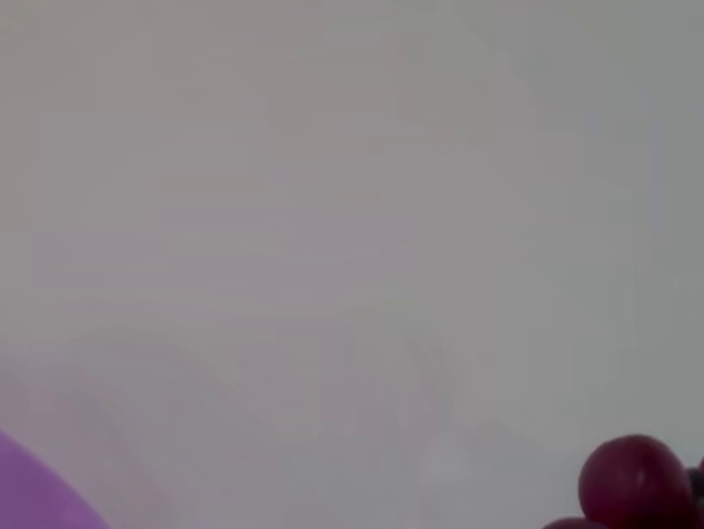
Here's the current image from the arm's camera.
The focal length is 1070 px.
distance from the surface at (331, 107) to the surface at (572, 145)?
Answer: roughly 83 mm
distance from the surface at (457, 429) to the surface at (101, 96)?
Answer: roughly 187 mm
distance from the surface at (61, 349) to the surface at (68, 466)?
Answer: roughly 40 mm
I want to know how far the surface at (572, 145) is from the camera.
Answer: roughly 353 mm
